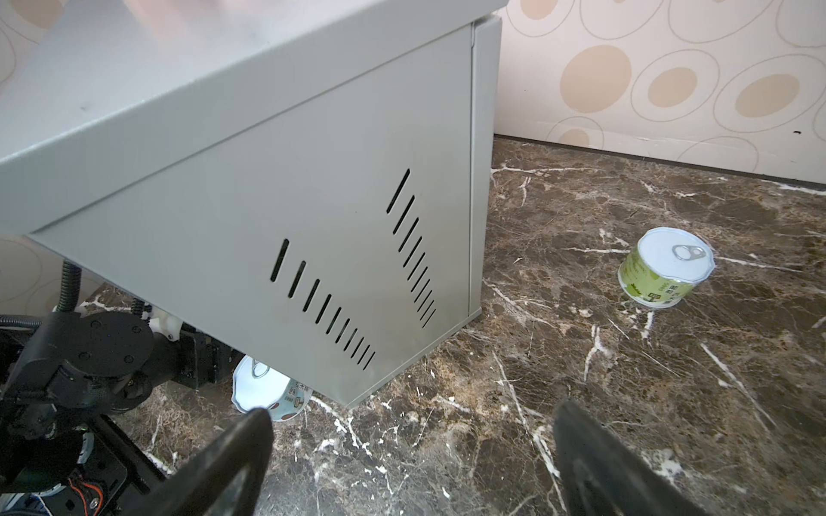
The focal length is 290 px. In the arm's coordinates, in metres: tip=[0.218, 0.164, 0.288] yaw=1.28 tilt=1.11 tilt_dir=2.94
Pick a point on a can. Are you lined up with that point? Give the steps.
Can: pixel (669, 262)
Going straight down, the gripper lands at: (452, 464)
Offset right in the image ≈ 0.272 m
Offset up in the image ≈ 0.177 m
Image right, in the arm's axes = (cos(yaw), sin(yaw)) = (cos(1.28), sin(1.28)) = (0.287, 0.958)
Image up, in the arm's axes = (-sin(yaw), cos(yaw)) = (-0.958, 0.287)
Move = offset right × image right + offset up × image up = 0.272 × (0.287, 0.958) + 0.177 × (-0.958, 0.287) = (-0.092, 0.311) m
New position = tip + move = (0.218, 0.164) + (-0.092, 0.311) = (0.126, 0.475) m
Distance to move = √((-0.092)² + 0.311²) = 0.324 m
Lined up (within 0.02 m)? 0.324 ≥ 0.02, so no
